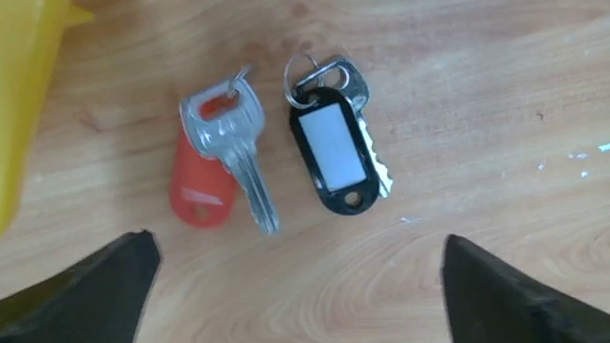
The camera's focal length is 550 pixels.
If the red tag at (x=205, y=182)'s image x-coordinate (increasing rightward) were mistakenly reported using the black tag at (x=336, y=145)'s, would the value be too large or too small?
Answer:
Too large
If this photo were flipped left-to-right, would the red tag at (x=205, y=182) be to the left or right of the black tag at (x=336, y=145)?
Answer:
Right
